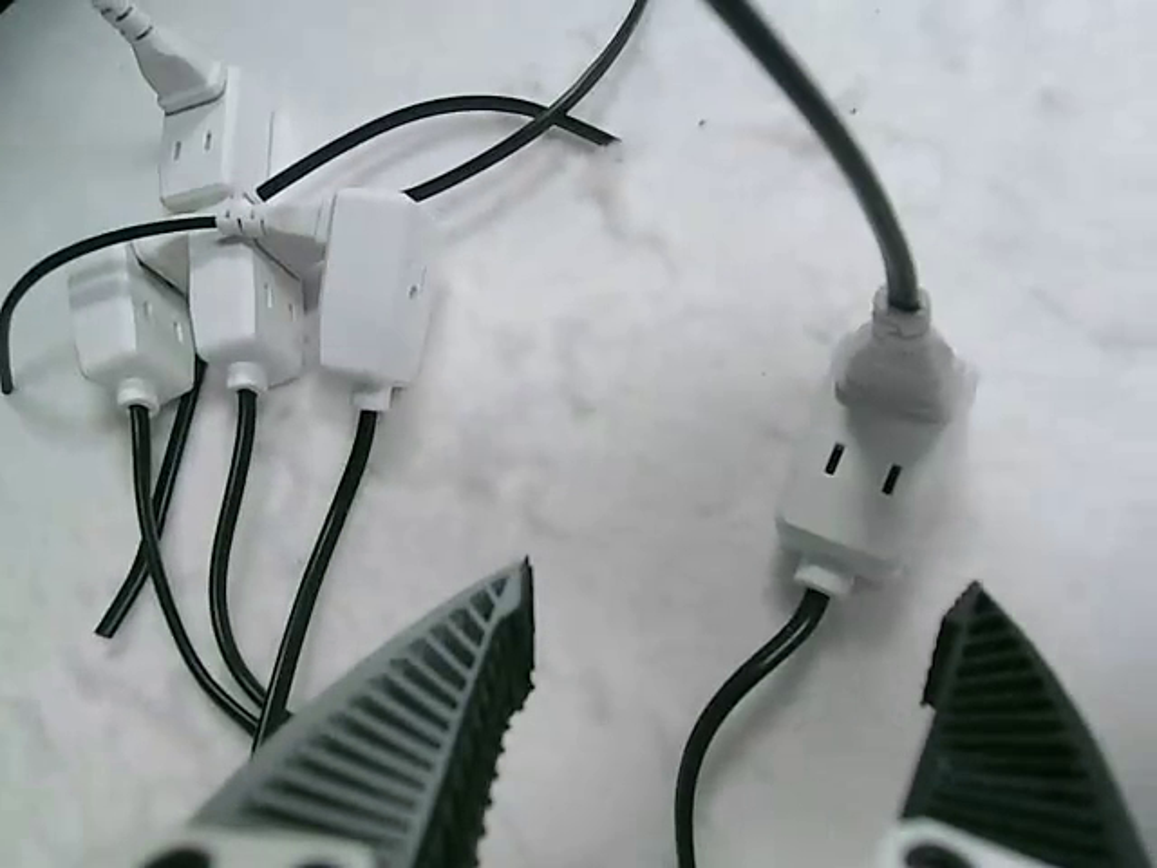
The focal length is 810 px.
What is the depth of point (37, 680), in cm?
23.7
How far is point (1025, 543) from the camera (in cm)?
17.2
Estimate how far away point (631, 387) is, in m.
0.211
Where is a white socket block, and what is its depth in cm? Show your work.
Pixel: (131, 320)
Opposite edges: (120, 246), (142, 404)
Size in the image = √((142 − 120)² + (404 − 246)²) = 160 px
Real size ≈ 4.8 cm
Distance from the camera = focal length × real size / size in the image = 810 × 4.8 / 160 = 24.3 cm
